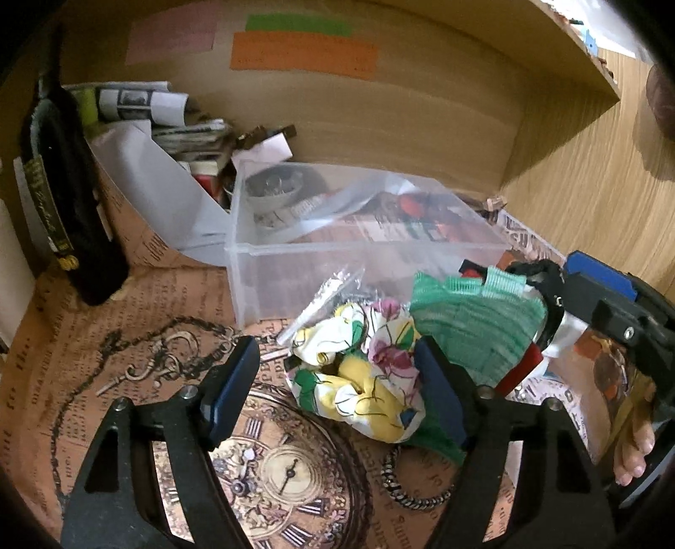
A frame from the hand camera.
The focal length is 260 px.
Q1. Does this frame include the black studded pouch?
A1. no

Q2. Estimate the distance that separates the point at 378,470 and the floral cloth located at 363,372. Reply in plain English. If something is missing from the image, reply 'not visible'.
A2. 6.4 cm or so.

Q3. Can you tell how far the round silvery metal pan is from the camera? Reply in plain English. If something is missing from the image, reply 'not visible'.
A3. not visible

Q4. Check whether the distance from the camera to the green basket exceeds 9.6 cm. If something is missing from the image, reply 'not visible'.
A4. not visible

